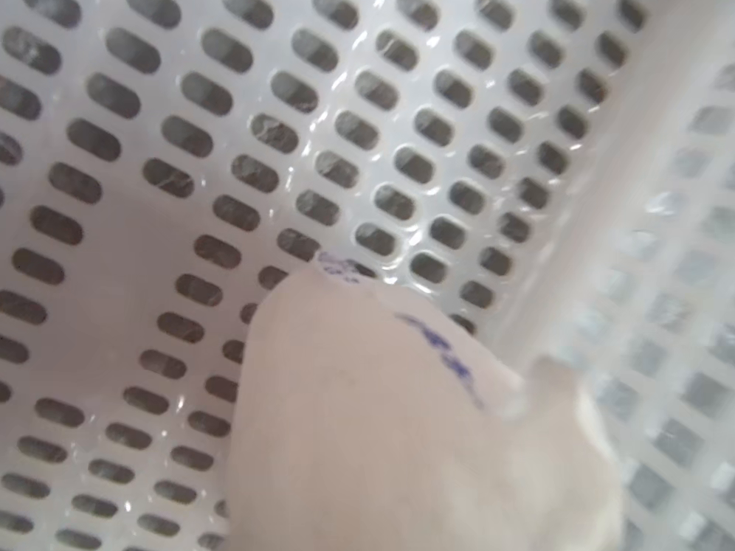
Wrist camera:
(1) hmm, the white perforated plastic basket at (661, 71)... left of my hand or right?
Solution: The white perforated plastic basket? right.
(2) Compute the up-down displacement of the white perforated plastic basket from the gripper's pointing axis in the gripper frame.
Solution: Looks like 2.6 inches up.
(3) Approach-axis distance from fingertips to the white perforated plastic basket, please.
Solution: 2.7 inches.
